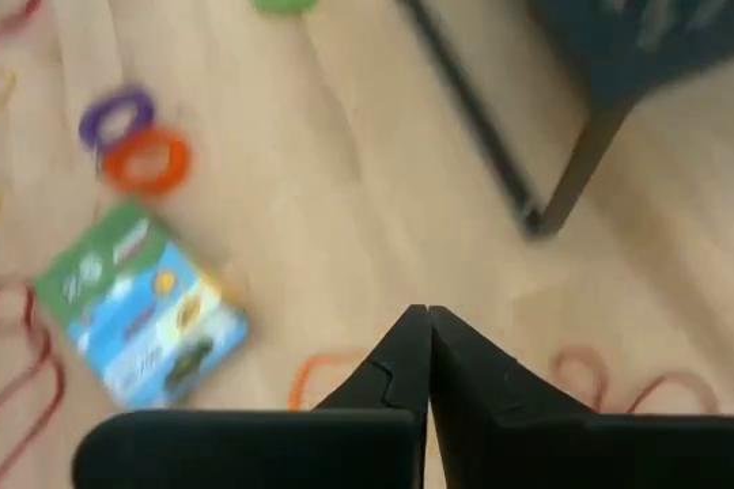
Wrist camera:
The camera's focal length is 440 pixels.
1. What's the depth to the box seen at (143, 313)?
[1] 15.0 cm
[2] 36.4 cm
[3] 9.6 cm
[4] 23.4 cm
4
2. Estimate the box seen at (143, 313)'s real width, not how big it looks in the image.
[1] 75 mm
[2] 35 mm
1
